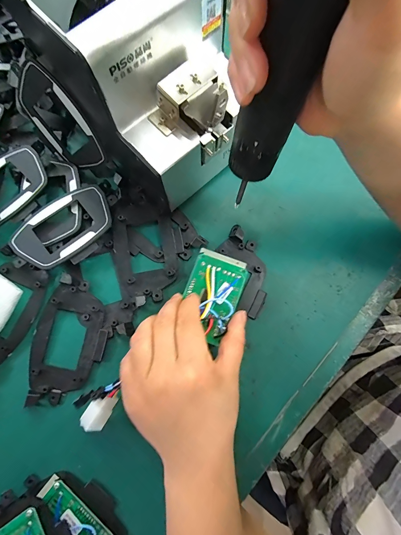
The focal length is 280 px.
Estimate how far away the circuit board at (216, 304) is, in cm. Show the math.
Opposite edges: (240, 261), (208, 343)
Actual size ~ 8.1 cm
Size in pixels = sqrt((240 - 208)**2 + (343 - 261)**2) = 88 px
Depth = focal length * actual size / size in pixels = 280 * 8.1 / 88 = 25.8 cm
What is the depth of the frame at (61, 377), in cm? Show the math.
Opposite edges: (74, 265), (38, 404)
Actual size ~ 13.9 cm
Size in pixels = sqrt((74 - 38)**2 + (404 - 265)**2) = 144 px
Depth = focal length * actual size / size in pixels = 280 * 13.9 / 144 = 27.0 cm
